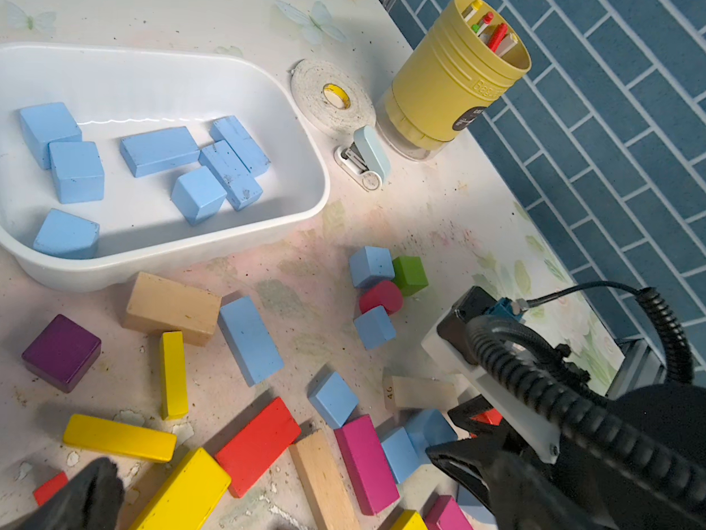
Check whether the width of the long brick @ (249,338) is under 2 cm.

no

